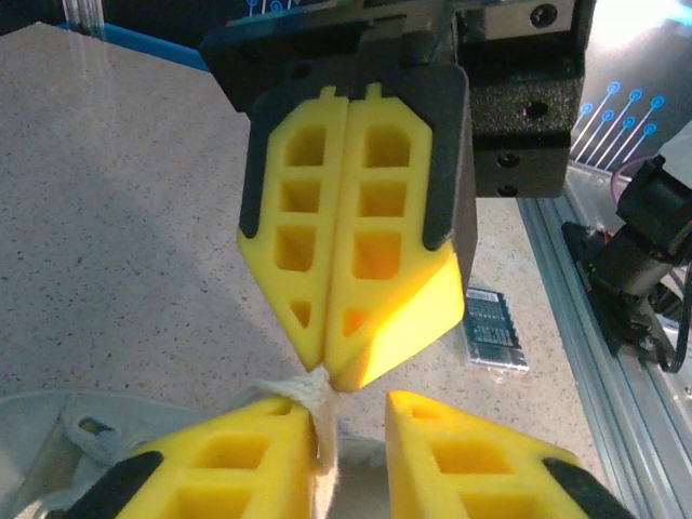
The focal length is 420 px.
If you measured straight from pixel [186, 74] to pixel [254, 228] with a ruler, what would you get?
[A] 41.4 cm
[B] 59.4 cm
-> [B] 59.4 cm
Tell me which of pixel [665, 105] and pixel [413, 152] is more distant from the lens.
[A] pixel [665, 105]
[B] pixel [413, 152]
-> [A] pixel [665, 105]
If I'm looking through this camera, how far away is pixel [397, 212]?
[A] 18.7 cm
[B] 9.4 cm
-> [B] 9.4 cm
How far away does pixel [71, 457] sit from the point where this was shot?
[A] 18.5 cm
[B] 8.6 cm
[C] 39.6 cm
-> [A] 18.5 cm
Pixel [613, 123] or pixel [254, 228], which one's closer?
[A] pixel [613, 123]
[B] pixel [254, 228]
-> [B] pixel [254, 228]
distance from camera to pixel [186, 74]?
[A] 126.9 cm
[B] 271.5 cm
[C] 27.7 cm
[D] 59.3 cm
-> [D] 59.3 cm
